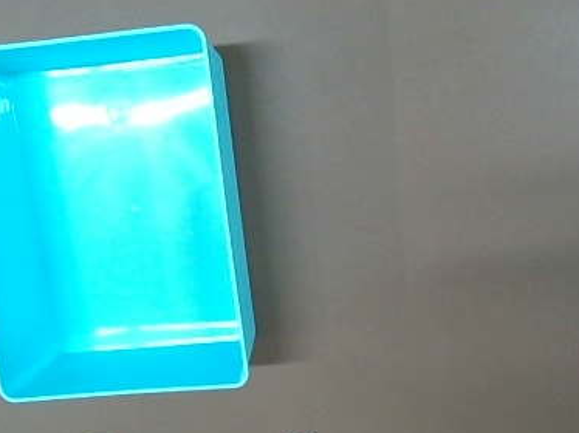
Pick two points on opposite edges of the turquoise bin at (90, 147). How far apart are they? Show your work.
Real span: about 32.3 cm
Edge pixels: (72, 38), (116, 392)
Span in pixels = sqrt((116 - 72)^2 + (392 - 38)^2) = 357 px
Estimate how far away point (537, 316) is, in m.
0.633
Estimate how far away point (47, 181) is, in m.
0.624
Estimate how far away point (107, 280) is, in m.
0.644
